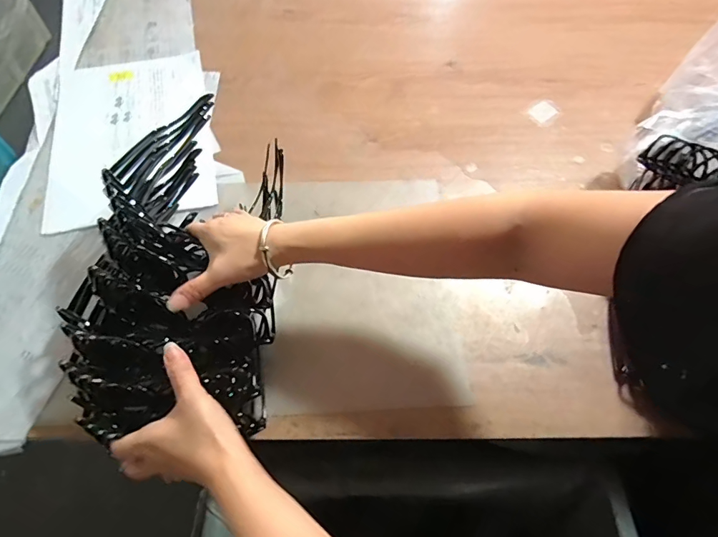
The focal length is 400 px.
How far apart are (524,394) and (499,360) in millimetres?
42

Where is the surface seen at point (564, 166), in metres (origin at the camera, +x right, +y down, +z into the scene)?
(0.291, -0.145, 0.568)

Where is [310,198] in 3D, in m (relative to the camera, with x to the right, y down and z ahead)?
(-0.064, -0.092, 0.523)

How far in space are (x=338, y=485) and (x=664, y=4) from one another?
3.205ft

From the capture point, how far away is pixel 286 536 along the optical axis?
267 millimetres

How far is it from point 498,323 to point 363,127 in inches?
13.00

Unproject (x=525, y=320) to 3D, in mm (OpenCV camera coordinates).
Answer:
(193, 60, 464)

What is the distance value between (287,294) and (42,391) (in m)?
0.272

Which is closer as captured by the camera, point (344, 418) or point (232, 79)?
point (344, 418)

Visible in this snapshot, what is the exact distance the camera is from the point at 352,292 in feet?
1.511

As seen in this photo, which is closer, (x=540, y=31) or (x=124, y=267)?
(x=124, y=267)

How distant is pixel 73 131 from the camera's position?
1.843 ft

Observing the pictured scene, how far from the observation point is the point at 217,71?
2.055ft

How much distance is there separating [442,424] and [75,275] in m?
0.439

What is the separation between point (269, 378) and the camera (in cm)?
43.2

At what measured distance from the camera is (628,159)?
0.539m

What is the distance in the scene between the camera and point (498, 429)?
0.417 m

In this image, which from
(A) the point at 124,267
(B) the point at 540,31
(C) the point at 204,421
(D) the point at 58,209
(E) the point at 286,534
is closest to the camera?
(E) the point at 286,534

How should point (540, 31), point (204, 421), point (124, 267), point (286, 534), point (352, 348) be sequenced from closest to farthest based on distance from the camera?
point (286, 534) < point (204, 421) < point (124, 267) < point (352, 348) < point (540, 31)

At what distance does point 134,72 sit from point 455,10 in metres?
0.544

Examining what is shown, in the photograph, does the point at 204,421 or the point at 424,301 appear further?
the point at 424,301

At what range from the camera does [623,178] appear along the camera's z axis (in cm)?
55.3

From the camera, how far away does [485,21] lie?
2.280 ft
